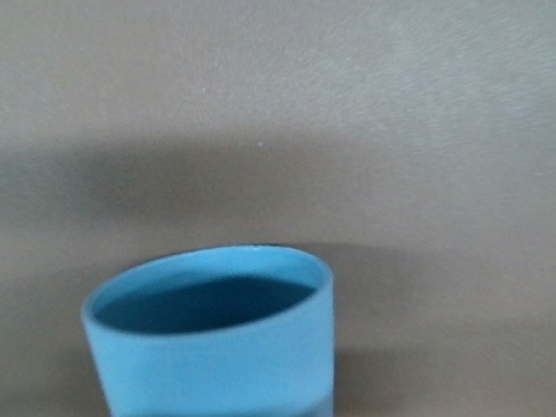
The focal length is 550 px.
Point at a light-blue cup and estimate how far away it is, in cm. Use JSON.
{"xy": [211, 340], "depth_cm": 14.5}
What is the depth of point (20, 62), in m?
0.188
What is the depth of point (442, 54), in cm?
18.3
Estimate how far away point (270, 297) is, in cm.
19.8
